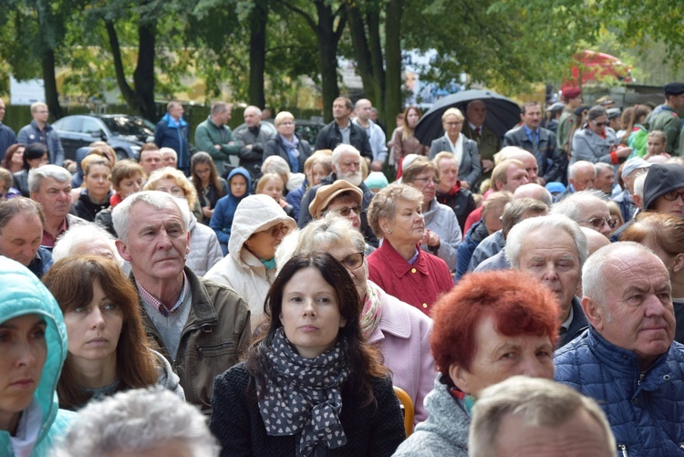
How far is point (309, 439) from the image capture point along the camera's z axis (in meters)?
8.74

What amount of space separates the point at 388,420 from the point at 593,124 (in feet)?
74.2

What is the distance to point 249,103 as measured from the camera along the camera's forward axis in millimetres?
70125

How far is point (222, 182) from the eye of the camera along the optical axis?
27016 mm

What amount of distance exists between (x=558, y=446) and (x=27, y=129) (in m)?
33.3

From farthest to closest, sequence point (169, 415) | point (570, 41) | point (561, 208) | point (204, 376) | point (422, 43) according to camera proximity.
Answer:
point (422, 43), point (570, 41), point (561, 208), point (204, 376), point (169, 415)

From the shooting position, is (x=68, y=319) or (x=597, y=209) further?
(x=597, y=209)

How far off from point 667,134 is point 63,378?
2072 centimetres

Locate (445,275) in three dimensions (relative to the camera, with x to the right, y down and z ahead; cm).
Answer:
(74, 33, 1464)

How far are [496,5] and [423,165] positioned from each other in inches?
986

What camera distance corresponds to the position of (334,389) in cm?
889

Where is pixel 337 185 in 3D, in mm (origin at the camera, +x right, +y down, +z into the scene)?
(-35, -362, 17250)

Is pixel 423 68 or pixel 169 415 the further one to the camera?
pixel 423 68

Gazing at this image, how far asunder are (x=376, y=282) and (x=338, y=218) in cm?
224

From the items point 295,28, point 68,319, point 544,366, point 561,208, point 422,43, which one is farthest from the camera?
point 295,28

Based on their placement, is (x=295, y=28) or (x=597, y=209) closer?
(x=597, y=209)

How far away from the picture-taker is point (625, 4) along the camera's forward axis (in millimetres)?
37156

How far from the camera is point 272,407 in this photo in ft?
28.9

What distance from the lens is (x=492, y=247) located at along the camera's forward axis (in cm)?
1547

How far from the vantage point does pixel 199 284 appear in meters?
11.3

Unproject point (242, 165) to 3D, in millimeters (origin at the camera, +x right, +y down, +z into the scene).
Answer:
(-1684, -1061, 34469)

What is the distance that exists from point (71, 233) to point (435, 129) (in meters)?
18.2

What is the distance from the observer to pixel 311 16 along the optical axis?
67562 mm
